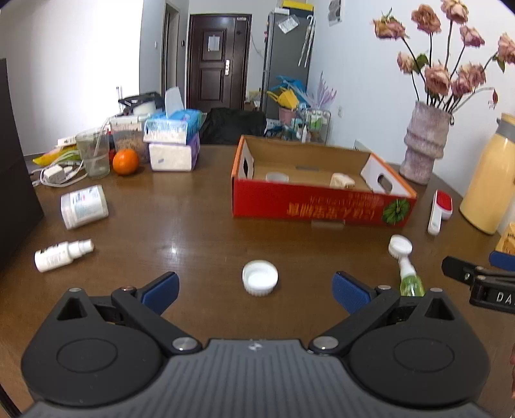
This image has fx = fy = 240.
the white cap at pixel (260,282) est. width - 4.2 centimeters
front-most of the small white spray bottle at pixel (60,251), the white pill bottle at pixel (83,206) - The small white spray bottle
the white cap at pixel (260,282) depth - 26.4 centimeters
